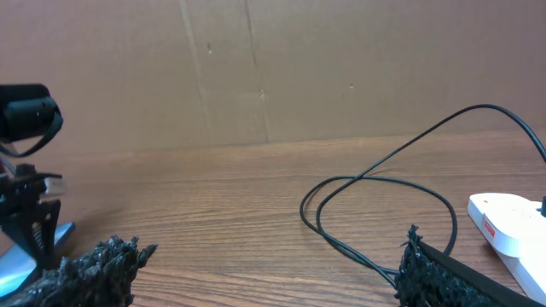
Seen from the camera, the surface at 284,224 lies at a depth of 39 cm.
The additional distance from the camera to the surface at 97,184, beyond the surface at 55,284, is 54 cm.
The distance from the camera to the surface at 473,136 is 53 cm.
